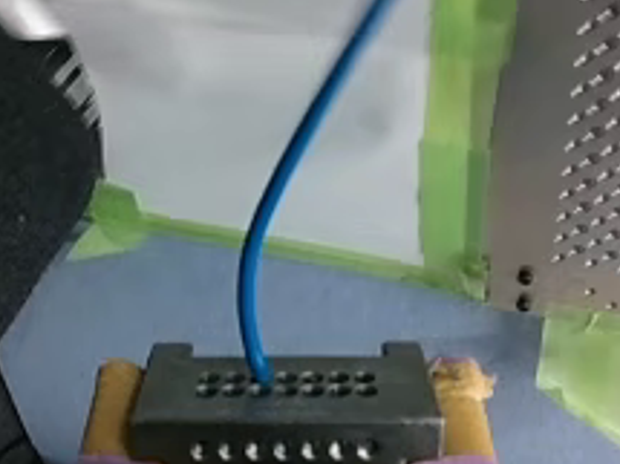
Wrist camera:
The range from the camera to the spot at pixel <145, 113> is 0.603 m.
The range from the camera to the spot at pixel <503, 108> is 0.504 m.
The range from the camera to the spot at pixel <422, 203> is 0.585 m.
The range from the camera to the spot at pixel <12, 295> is 0.602 m.
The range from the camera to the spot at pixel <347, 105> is 0.538 m.
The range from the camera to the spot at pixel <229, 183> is 0.624 m.
